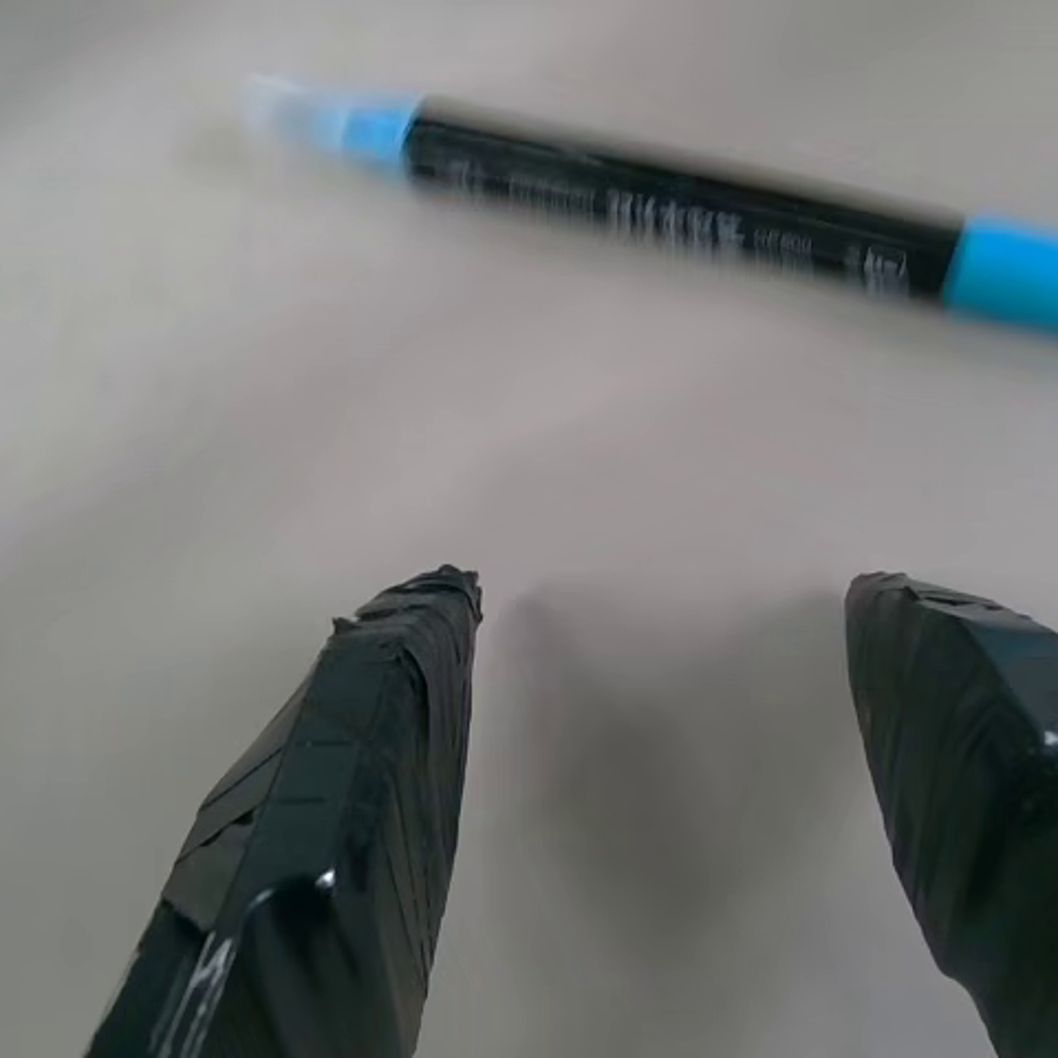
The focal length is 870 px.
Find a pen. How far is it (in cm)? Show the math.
Pixel: (979, 265)
Endpoints: (732, 257), (749, 175)
Span in pixels = sqrt((749 - 732)^2 + (257 - 175)^2) = 84 px
True span ≈ 1.2 cm
Distance from the camera = focal length * true span / span in pixels = 870 * 1.2 / 84 = 12.4 cm
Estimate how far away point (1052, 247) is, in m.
0.115
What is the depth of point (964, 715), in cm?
7.1
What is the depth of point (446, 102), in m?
0.140
